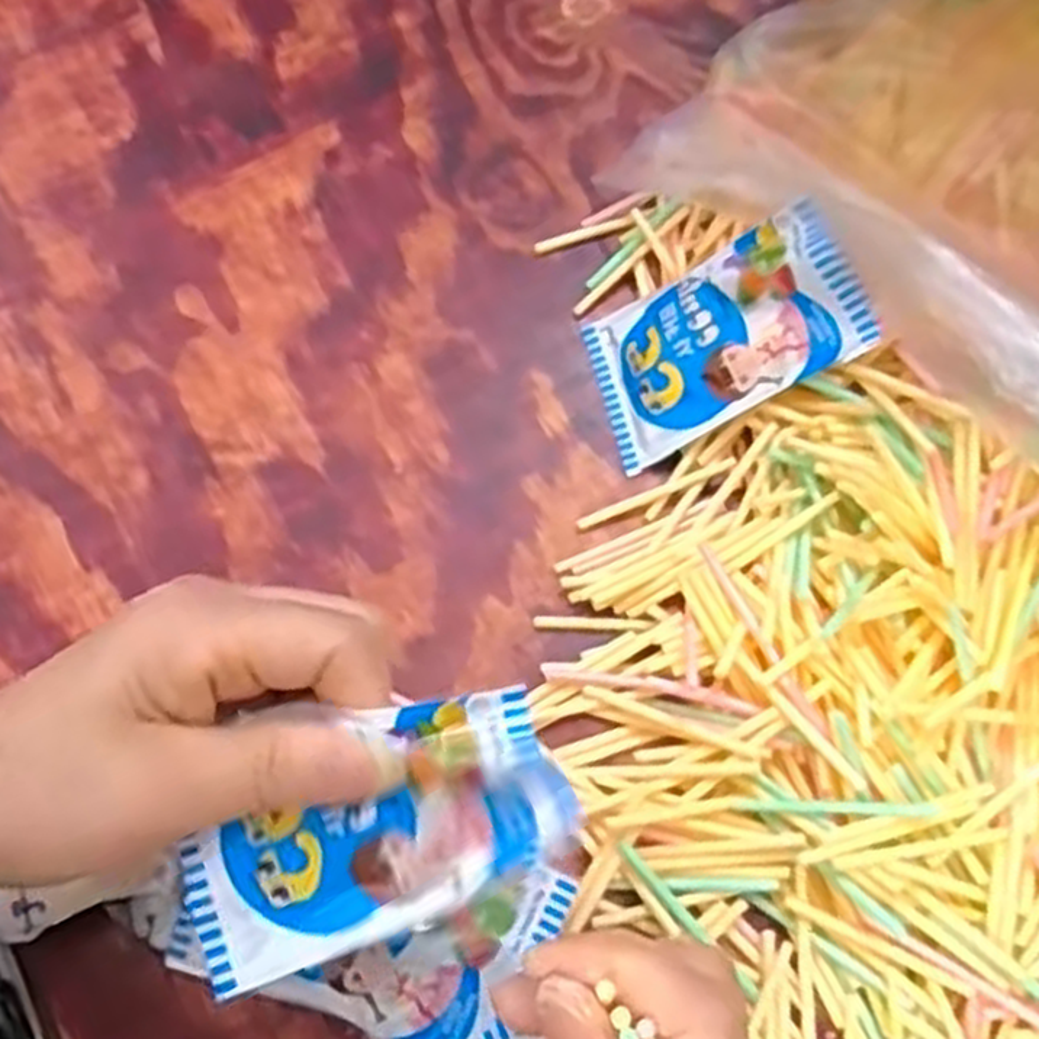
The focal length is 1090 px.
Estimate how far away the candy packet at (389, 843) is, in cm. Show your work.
Edge pixels: (185, 915), (567, 777)
Real size ≈ 10.1 cm
Size in pixels = √((567 - 185)² + (915 - 777)²) = 406 px
Depth = focal length · real size / size in pixels = 1090 · 10.1 / 406 = 27.1 cm
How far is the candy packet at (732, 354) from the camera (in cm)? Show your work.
Edge pixels: (603, 401), (853, 269)
Real size ≈ 10.4 cm
Size in pixels = √((853 - 603)² + (401 - 269)²) = 283 px
Depth = focal length · real size / size in pixels = 1090 · 10.4 / 283 = 40.1 cm
